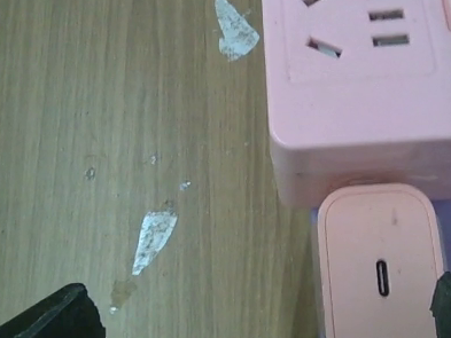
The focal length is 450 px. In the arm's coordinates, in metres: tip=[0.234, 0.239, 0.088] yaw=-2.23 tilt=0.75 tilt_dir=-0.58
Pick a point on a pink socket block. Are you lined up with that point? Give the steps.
Pink socket block: pixel (409, 75)
Spot straight below the gripper: (281, 298)
Offset right in the image ≈ 0.030 m
Offset up in the image ≈ 0.046 m
Image right, in the arm's axes = (cos(yaw), sin(yaw)) = (cos(-2.23), sin(-2.23)) = (-0.612, -0.790)
Image up, in the arm's axes = (-sin(yaw), cos(yaw)) = (0.790, -0.612)
Move = offset right × image right + offset up × image up = 0.030 × (-0.612, -0.790) + 0.046 × (0.790, -0.612) = (0.018, -0.052) m
New position = tip + move = (0.234, 0.239) + (0.018, -0.052) = (0.252, 0.187) m
Distance to move = √(0.018² + (-0.052)²) = 0.055 m
Lined up (within 0.02 m)? 0.055 ≥ 0.02, so no
